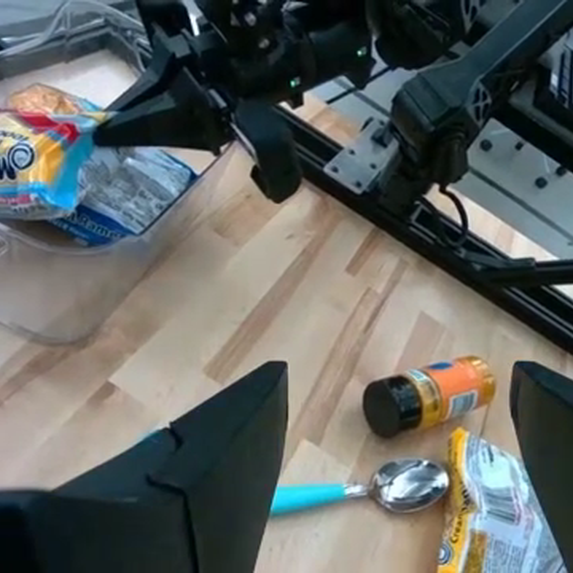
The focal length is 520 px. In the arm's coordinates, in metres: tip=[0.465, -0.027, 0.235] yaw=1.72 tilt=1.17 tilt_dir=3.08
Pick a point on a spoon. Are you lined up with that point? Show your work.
Spoon: pixel (408, 486)
Going straight down, the gripper lands: below the picture
Gap right in the picture ≈ 0.138 m
Gap up in the picture ≈ 0.093 m
Picture right, in the arm's axes = (cos(yaw), sin(yaw)) = (cos(1.72), sin(1.72)) = (-0.149, 0.989)
Picture up, in the arm's axes = (-sin(yaw), cos(yaw)) = (-0.989, -0.149)
Move = gap right × picture right + gap up × picture up = 0.138 × (-0.149, 0.989) + 0.093 × (-0.989, -0.149) = (-0.113, 0.123) m
Goal = tip + move = (0.465, -0.027) + (-0.113, 0.123) = (0.352, 0.096) m
Distance to move = √((-0.113)² + 0.123²) = 0.167 m
Lined up (within 0.02 m)? 0.167 ≥ 0.02, so no
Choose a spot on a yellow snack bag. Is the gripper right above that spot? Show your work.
Yellow snack bag: pixel (497, 538)
Going straight down, the gripper lands: below the picture
Gap right in the picture ≈ 0.185 m
Gap up in the picture ≈ 0.055 m
Picture right, in the arm's axes = (cos(yaw), sin(yaw)) = (cos(1.72), sin(1.72)) = (-0.149, 0.989)
Picture up, in the arm's axes = (-sin(yaw), cos(yaw)) = (-0.989, -0.149)
Move = gap right × picture right + gap up × picture up = 0.185 × (-0.149, 0.989) + 0.055 × (-0.989, -0.149) = (-0.082, 0.175) m
Goal = tip + move = (0.465, -0.027) + (-0.082, 0.175) = (0.383, 0.148) m
Distance to move = √((-0.082)² + 0.175²) = 0.193 m
Lined up (within 0.02 m)? 0.193 ≥ 0.02, so no
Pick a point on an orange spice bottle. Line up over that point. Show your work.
Orange spice bottle: pixel (414, 398)
Going straight down, the gripper lands: below the picture
Gap right in the picture ≈ 0.134 m
Gap up in the picture ≈ 0.149 m
Picture right, in the arm's axes = (cos(yaw), sin(yaw)) = (cos(1.72), sin(1.72)) = (-0.149, 0.989)
Picture up, in the arm's axes = (-sin(yaw), cos(yaw)) = (-0.989, -0.149)
Move = gap right × picture right + gap up × picture up = 0.134 × (-0.149, 0.989) + 0.149 × (-0.989, -0.149) = (-0.167, 0.110) m
Goal = tip + move = (0.465, -0.027) + (-0.167, 0.110) = (0.298, 0.083) m
Distance to move = √((-0.167)² + 0.110²) = 0.200 m
Lined up before moving (within 0.02 m)? 0.200 ≥ 0.02, so no
